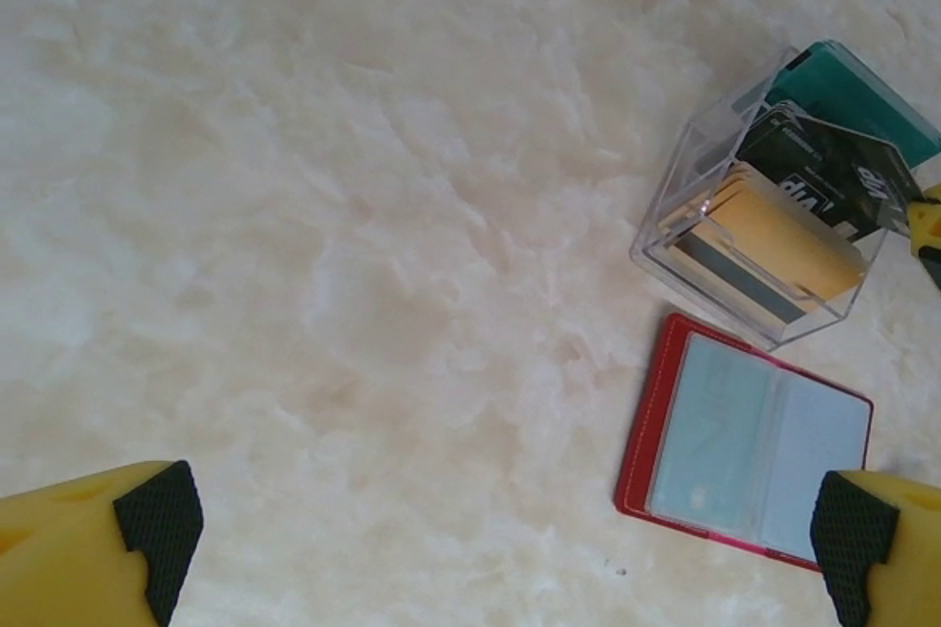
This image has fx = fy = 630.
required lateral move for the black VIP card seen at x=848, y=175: Right
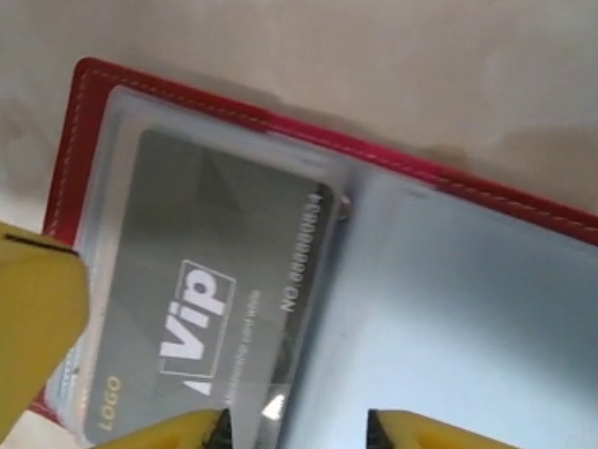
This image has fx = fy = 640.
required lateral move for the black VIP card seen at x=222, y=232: Left
